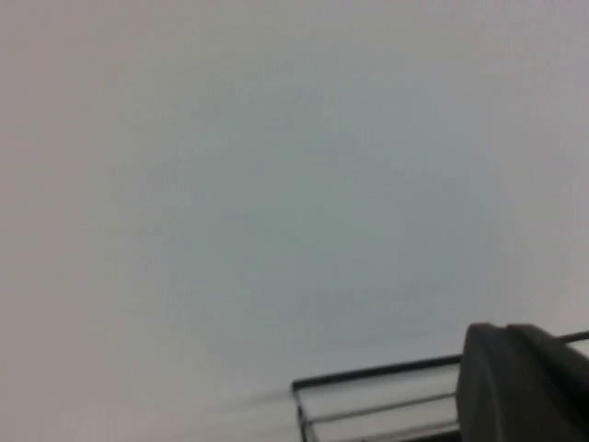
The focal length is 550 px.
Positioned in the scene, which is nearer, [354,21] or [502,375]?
[502,375]

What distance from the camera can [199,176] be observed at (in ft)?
1.675

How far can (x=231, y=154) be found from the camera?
511 mm

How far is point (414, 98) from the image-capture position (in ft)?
1.780

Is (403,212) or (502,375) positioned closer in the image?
(502,375)

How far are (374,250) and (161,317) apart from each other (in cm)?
22.9

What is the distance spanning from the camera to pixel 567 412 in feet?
0.255

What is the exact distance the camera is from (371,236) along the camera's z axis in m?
0.584

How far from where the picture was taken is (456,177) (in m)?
0.586

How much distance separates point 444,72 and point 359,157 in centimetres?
11.4

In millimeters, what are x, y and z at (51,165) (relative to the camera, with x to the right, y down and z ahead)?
(-204, -54, 479)

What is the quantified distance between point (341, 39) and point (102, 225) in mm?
274

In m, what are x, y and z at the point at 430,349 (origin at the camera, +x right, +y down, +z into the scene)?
(0.161, 0.140, 0.646)

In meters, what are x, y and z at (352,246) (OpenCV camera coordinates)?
(0.065, 0.019, 0.582)

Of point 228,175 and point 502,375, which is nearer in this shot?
point 502,375

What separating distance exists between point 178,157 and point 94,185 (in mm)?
77

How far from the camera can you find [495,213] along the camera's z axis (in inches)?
24.07

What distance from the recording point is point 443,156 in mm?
573

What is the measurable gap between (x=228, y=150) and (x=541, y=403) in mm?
450

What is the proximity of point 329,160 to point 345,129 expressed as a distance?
34 millimetres

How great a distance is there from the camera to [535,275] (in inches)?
25.53
